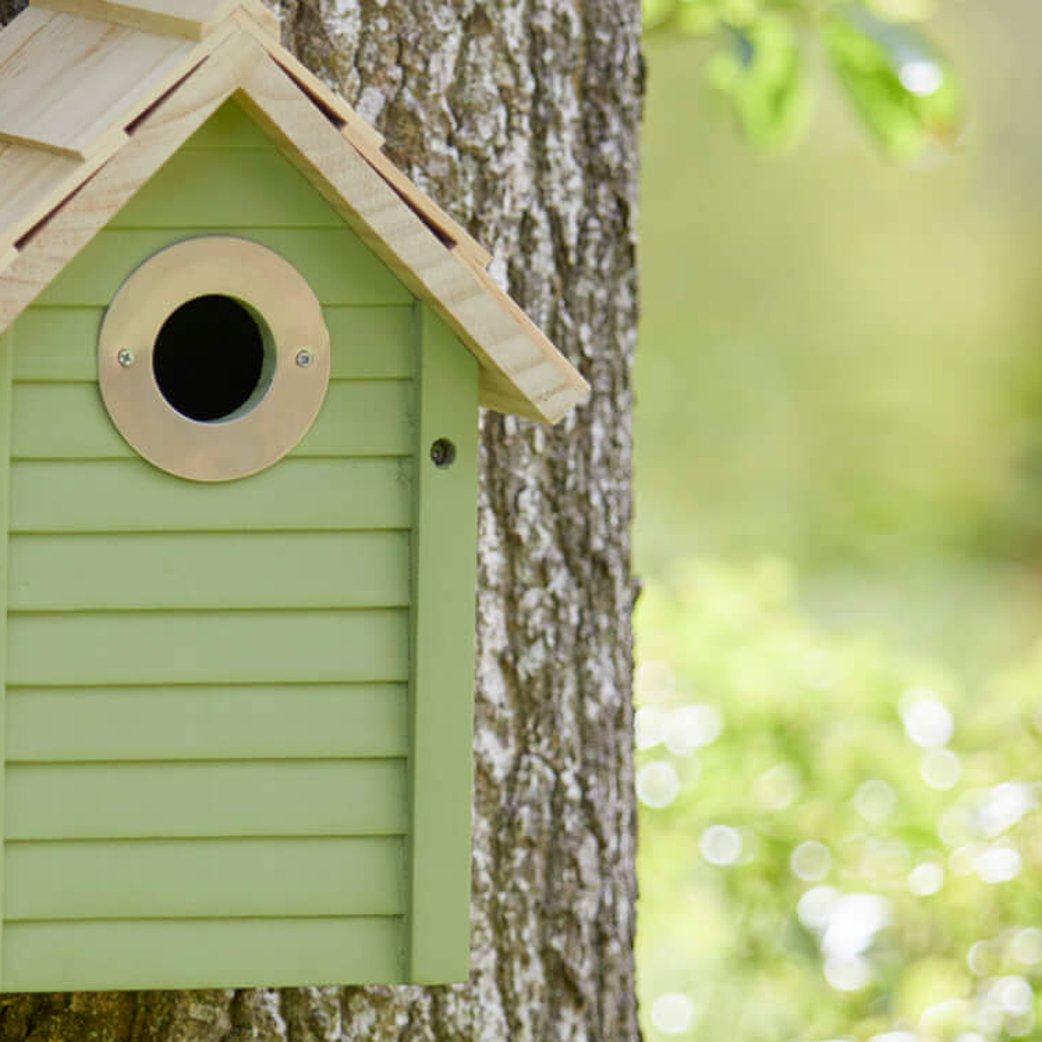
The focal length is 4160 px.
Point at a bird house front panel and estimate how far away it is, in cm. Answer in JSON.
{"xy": [226, 621], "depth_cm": 90.6}
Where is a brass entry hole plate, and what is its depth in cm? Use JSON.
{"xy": [279, 365], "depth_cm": 90.0}
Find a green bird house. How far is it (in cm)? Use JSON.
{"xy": [137, 520], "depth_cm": 89.5}
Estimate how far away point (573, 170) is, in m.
1.03
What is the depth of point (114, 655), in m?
0.90
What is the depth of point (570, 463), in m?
1.03
